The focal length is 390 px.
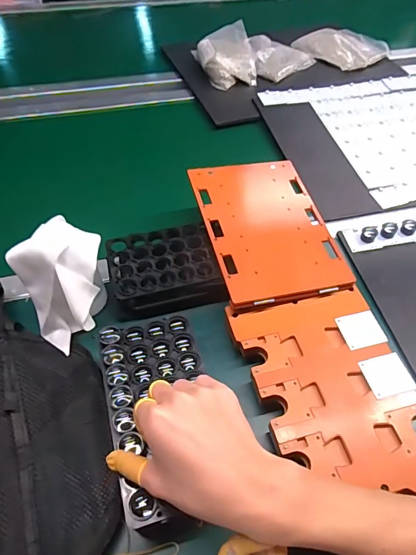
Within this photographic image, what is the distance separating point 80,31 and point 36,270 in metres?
1.052

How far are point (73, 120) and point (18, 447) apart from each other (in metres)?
0.633

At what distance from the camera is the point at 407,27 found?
4.368 feet

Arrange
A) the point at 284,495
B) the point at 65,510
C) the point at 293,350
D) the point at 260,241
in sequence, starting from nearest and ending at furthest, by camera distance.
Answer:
1. the point at 284,495
2. the point at 65,510
3. the point at 293,350
4. the point at 260,241

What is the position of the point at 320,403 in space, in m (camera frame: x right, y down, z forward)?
(0.116, 0.131, 0.390)

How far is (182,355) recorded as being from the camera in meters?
0.407

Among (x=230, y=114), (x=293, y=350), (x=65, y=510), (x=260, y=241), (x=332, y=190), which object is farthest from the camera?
(x=230, y=114)

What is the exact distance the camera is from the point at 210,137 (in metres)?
0.795

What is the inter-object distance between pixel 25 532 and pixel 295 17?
1544 mm

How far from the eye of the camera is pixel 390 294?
1.700ft

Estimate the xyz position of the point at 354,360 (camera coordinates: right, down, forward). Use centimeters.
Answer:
(16.3, 9.2, 42.1)

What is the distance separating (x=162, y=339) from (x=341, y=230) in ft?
1.106

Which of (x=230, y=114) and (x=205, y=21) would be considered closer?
(x=230, y=114)

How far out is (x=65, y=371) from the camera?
440 mm

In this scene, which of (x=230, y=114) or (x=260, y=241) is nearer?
(x=260, y=241)

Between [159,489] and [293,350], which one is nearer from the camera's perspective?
[159,489]

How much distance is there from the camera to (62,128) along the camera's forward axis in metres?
0.810

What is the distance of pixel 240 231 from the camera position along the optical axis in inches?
20.15

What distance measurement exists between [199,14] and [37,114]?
29.46 inches

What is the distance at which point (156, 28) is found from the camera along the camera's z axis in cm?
126.4

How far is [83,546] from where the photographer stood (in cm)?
33.3

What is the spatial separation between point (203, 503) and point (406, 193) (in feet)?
1.914

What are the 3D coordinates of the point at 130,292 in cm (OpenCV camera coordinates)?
(-9.2, 1.9, 47.6)
